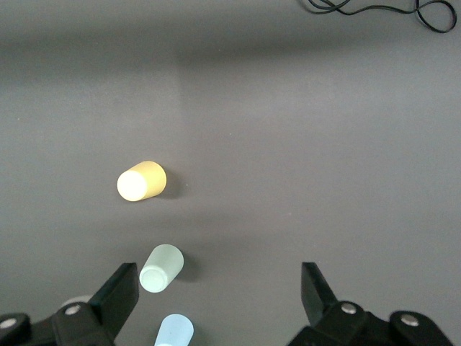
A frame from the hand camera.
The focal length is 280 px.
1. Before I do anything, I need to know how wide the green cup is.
6.6 centimeters.
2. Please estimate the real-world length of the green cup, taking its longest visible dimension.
10.6 centimeters.
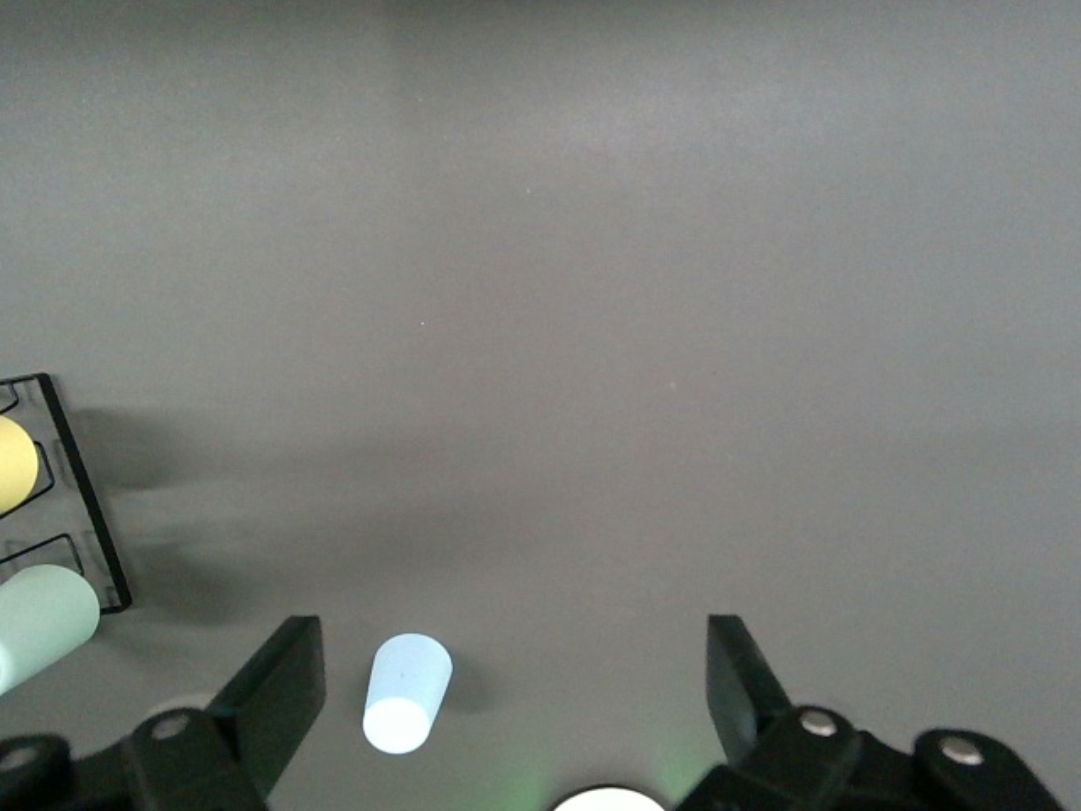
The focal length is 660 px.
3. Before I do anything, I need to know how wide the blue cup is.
6.8 centimeters.
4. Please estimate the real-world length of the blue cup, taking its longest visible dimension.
10.6 centimeters.
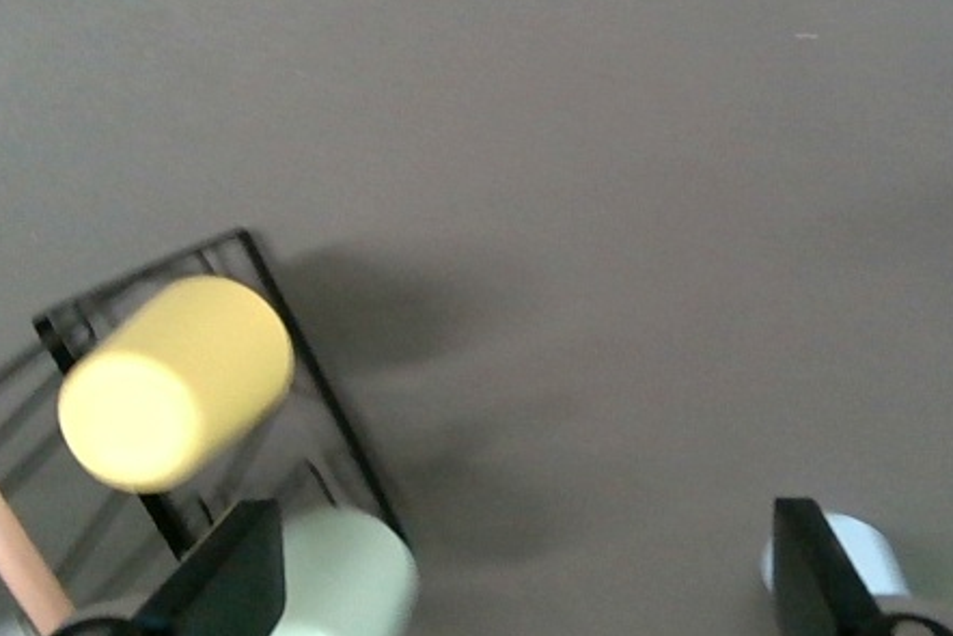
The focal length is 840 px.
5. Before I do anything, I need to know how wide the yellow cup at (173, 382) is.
6.7 centimeters.
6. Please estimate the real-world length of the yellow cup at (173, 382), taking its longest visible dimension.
10.3 centimeters.
